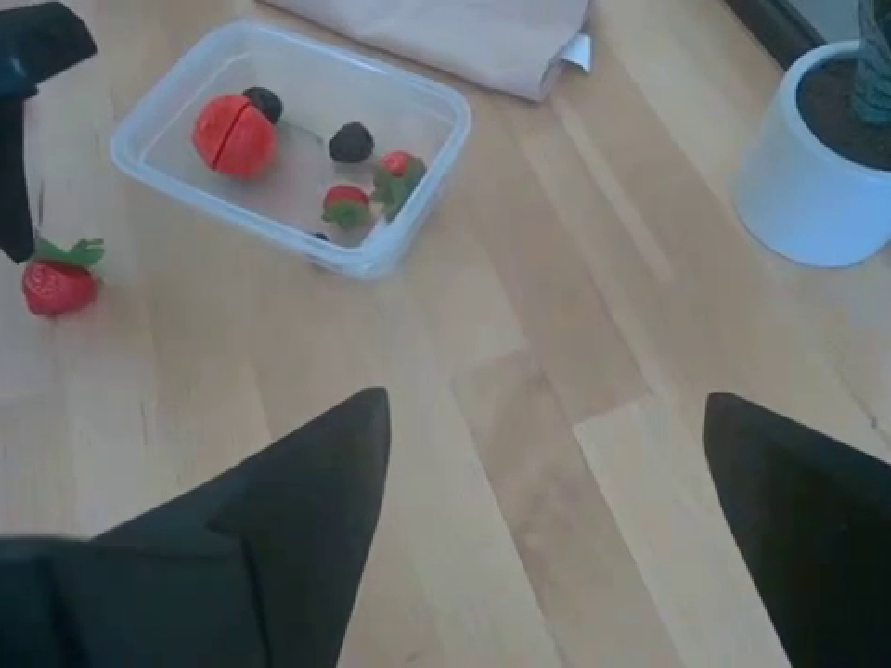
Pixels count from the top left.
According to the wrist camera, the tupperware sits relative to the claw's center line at 1.5 inches up.
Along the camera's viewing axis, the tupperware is 15.0 inches out.
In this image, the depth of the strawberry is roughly 13.4 inches.
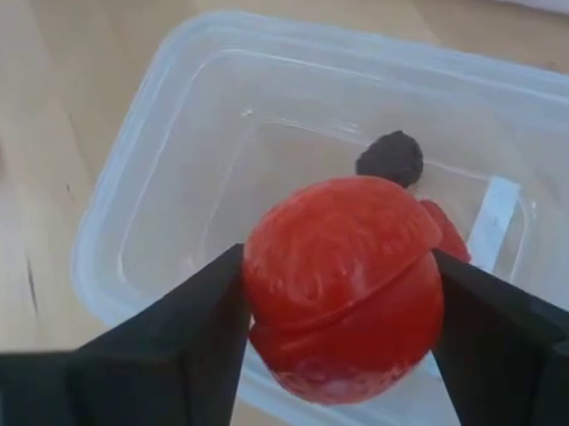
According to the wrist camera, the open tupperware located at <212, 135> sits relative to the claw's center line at 0.7 inches up.
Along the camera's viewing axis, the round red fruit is 3.0 inches out.
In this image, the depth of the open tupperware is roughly 7.3 inches.
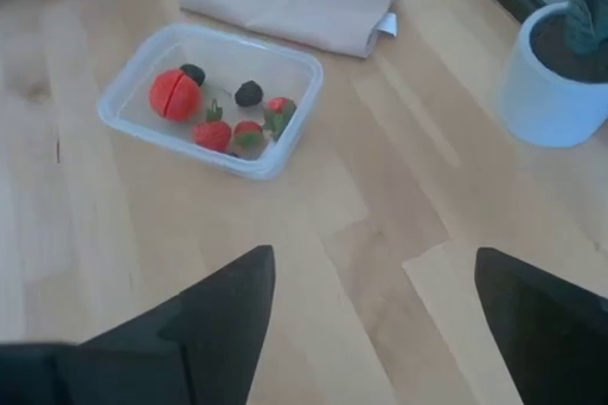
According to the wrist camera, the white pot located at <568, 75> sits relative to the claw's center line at 1.8 inches up.
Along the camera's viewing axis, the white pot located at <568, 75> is 11.5 inches out.
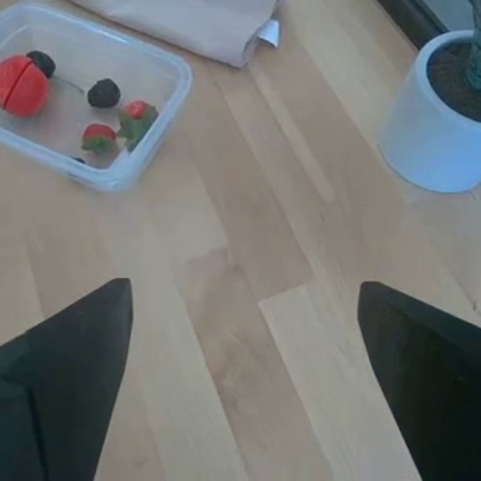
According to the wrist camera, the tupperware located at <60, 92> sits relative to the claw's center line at 1.7 inches up.
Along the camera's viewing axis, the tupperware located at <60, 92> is 14.8 inches out.
